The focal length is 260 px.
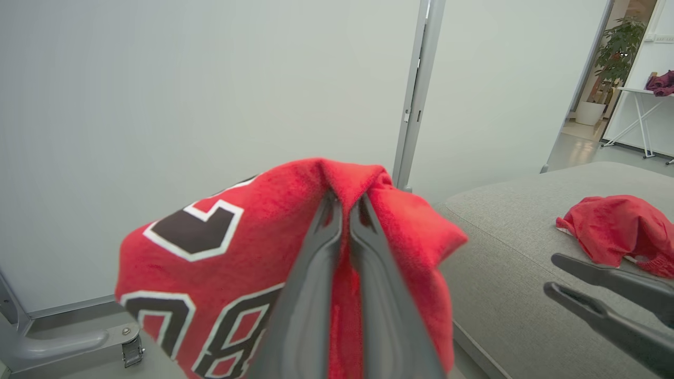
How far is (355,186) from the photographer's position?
0.093 meters

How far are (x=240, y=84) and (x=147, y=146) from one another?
218 millimetres

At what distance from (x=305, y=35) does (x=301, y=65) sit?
0.203 feet

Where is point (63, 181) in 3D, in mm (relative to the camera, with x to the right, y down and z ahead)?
(-506, 1, 447)

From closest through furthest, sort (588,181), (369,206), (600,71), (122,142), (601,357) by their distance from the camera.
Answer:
(369,206) < (601,357) < (122,142) < (588,181) < (600,71)

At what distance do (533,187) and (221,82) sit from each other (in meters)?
0.781

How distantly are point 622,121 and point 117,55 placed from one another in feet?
15.293

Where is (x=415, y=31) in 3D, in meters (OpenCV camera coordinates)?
(0.206, -0.395, 0.668)

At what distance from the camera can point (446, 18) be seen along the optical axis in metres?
0.690

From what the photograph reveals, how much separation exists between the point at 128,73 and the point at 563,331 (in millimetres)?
824

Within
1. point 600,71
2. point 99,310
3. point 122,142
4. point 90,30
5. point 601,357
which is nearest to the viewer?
point 601,357

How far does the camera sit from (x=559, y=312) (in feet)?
1.237

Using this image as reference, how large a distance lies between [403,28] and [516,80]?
1.865ft

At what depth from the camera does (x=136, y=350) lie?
19.48 inches

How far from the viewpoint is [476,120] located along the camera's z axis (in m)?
0.916

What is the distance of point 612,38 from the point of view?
11.219 ft

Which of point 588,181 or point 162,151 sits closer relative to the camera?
point 162,151

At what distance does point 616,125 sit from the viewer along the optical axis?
9.872 feet

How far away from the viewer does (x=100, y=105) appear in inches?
16.98

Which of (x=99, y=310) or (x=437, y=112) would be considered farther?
(x=437, y=112)

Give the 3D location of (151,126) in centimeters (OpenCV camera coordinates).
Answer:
(-35.6, -10.5, 48.1)

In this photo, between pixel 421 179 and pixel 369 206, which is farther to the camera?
pixel 421 179

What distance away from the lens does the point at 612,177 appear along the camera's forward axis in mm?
770
